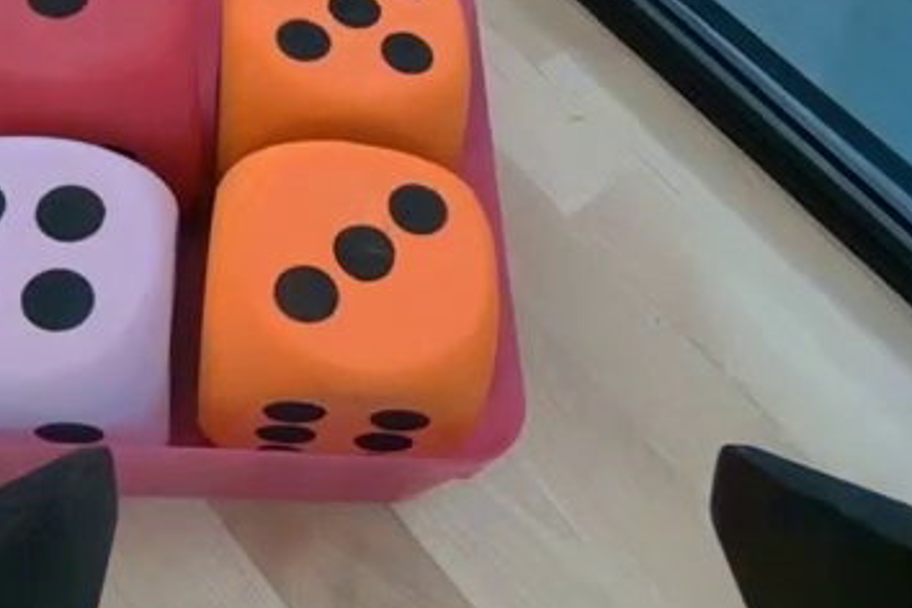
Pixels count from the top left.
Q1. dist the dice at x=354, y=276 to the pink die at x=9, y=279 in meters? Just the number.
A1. 0.087

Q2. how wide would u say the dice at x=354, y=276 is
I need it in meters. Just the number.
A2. 0.077

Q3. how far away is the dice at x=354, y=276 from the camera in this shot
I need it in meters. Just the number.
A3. 0.222

